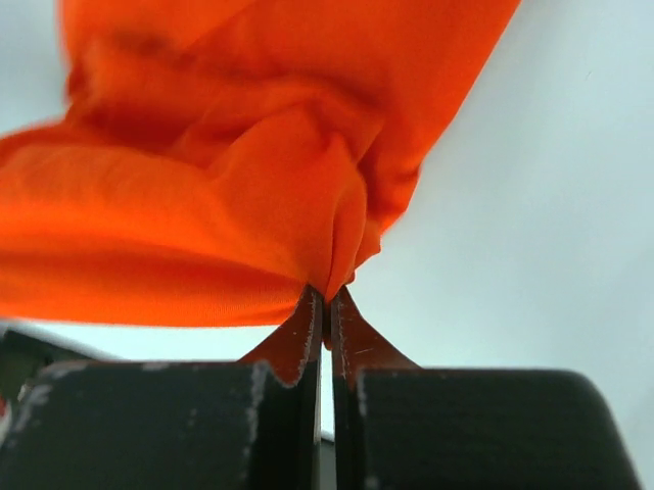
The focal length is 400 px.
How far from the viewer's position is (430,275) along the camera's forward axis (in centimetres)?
24.5

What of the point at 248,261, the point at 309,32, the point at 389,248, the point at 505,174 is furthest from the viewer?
the point at 389,248

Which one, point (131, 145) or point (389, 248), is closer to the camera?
point (131, 145)

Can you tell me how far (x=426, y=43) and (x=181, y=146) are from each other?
0.129m

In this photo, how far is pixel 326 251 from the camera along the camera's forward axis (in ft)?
0.501

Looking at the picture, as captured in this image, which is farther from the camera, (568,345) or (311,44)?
(568,345)

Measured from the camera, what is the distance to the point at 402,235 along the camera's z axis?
0.779 ft

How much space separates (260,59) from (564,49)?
0.475 ft

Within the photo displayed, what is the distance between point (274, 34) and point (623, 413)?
313mm

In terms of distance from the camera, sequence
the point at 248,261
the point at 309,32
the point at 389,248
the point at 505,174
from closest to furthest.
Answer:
the point at 248,261 → the point at 309,32 → the point at 505,174 → the point at 389,248

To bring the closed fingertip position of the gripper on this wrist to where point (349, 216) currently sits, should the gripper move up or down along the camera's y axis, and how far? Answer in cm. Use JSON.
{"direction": "up", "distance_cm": 3.0}

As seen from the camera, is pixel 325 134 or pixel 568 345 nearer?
pixel 325 134

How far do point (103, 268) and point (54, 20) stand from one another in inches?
6.17

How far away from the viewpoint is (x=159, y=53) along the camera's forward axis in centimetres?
20.2

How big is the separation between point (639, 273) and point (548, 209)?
2.53 inches

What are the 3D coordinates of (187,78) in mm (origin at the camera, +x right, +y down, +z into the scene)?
(-73, -86, 202)

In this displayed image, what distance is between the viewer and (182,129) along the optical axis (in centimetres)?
20.8

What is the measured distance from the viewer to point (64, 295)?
17.8cm

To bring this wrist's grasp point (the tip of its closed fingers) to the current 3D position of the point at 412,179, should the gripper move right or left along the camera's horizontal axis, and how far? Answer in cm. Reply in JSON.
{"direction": "right", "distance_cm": 4.4}

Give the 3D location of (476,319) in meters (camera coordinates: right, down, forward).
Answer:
(0.091, 0.045, 0.251)

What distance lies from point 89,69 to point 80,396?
0.234m

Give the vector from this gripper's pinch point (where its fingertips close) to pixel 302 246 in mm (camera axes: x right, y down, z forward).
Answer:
(-10, -17, 3)

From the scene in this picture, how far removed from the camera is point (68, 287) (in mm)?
177

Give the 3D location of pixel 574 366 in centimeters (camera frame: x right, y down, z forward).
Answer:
(15.5, 7.6, 25.2)

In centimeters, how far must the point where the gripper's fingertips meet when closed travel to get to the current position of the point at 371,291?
11.1

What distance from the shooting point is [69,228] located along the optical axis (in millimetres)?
169

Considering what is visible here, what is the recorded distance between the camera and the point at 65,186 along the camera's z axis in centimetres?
16.3
